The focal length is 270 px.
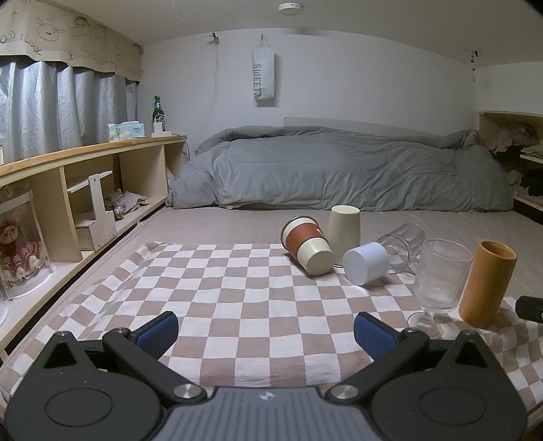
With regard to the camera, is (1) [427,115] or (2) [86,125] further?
(1) [427,115]

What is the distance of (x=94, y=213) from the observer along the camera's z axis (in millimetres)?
617

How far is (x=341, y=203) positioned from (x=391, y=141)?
563mm

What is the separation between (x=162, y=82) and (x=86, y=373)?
1658 mm

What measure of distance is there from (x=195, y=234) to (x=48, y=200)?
47.2 cm

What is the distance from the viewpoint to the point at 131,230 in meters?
0.83

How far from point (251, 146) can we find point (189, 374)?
1.12 m

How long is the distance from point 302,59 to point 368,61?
40.0 centimetres

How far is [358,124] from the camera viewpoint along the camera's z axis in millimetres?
1421

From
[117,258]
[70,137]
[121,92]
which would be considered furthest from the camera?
[121,92]

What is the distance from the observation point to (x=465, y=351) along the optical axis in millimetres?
70

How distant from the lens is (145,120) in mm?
1399

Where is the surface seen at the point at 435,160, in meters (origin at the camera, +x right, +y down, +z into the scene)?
(0.903, -0.361, 1.256)

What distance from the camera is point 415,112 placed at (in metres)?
1.40

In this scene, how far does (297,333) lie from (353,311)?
96 millimetres

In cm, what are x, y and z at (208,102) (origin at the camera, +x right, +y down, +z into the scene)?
(-34.8, -68.0, 138.7)

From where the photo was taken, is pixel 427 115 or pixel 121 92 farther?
pixel 427 115

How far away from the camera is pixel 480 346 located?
0.212 ft

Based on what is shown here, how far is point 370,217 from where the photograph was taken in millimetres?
1032

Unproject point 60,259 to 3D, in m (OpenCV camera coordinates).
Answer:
(-0.562, 0.086, 0.539)

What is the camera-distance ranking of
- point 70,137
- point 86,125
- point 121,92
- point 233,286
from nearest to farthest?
point 233,286 → point 70,137 → point 86,125 → point 121,92

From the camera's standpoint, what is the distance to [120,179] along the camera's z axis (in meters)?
1.17

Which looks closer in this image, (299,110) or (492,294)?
(492,294)
